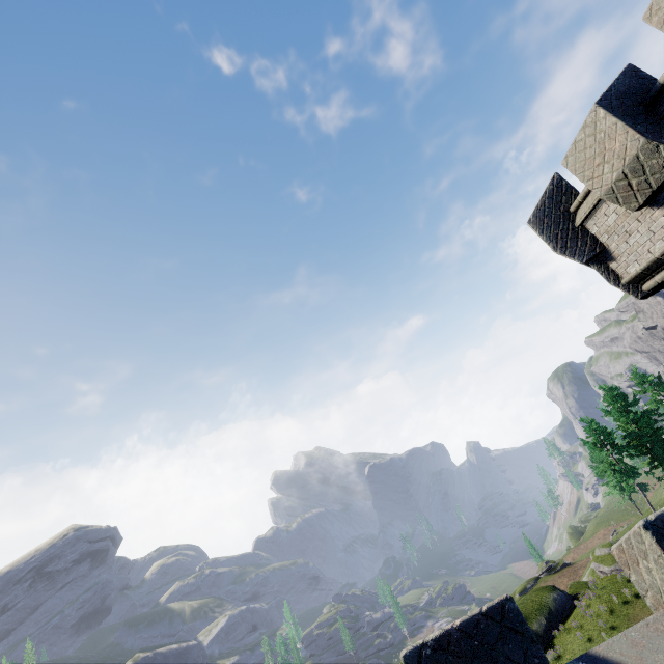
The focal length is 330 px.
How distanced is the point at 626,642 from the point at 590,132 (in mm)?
7980

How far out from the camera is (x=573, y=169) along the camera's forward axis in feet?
23.3

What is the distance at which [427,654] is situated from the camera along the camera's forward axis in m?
3.49

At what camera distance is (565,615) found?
97.6 feet

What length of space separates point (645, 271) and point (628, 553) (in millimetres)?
5975

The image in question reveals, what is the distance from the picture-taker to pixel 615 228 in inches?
291

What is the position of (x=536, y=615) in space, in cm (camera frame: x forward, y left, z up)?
(3012, -1859, -2575)

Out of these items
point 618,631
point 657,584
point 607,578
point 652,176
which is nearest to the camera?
point 657,584

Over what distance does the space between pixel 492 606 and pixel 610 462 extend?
42618 millimetres

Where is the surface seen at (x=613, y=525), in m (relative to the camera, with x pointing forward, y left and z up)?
(70.06, -59.44, -40.83)

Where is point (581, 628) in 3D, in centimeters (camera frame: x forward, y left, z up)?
(2714, -2040, -2421)

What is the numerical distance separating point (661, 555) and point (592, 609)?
1434 inches

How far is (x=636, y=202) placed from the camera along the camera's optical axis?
6.45 meters

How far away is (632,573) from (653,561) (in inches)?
29.0

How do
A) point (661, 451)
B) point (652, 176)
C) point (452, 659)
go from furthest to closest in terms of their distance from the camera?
point (661, 451)
point (652, 176)
point (452, 659)

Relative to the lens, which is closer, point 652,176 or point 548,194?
point 652,176

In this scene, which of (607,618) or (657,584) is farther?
(607,618)

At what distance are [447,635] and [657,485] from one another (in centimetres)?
10552

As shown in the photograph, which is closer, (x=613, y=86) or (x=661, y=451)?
(x=613, y=86)

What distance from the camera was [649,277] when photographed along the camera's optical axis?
7.30 meters

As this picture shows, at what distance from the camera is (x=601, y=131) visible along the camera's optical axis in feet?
20.5

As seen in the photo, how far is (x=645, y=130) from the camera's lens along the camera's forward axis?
5.68 m

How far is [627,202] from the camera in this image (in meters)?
6.56
